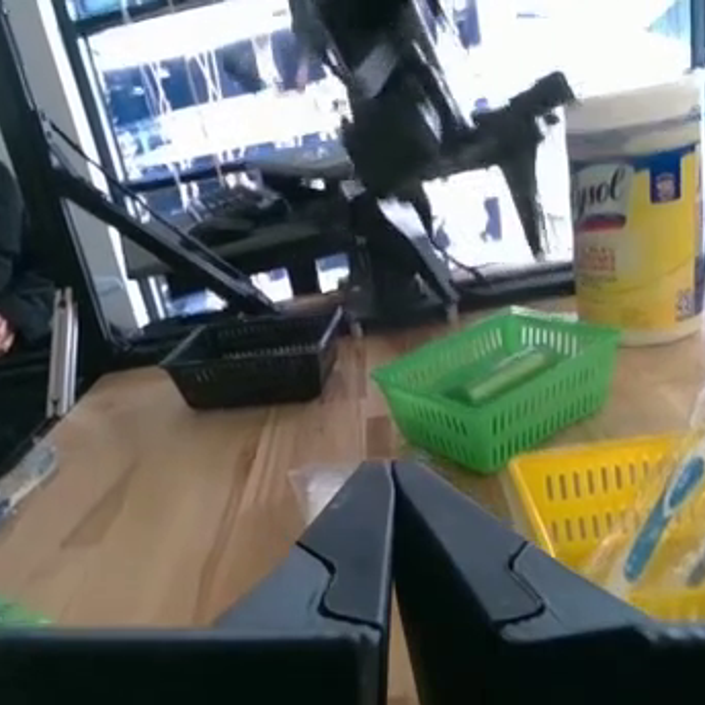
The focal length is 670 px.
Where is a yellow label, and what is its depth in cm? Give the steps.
Pixel: (638, 201)
Edge pixels: (635, 156), (641, 330)
Span in pixels = √((641 - 635)² + (330 - 156)²) = 174 px
True span ≈ 14.1 cm
Depth = focal length × true span / span in pixels = 670 × 14.1 / 174 = 54.3 cm
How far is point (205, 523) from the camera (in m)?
0.444
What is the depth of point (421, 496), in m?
0.089
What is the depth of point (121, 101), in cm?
333.0
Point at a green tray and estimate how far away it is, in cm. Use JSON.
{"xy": [474, 433], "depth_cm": 41.8}
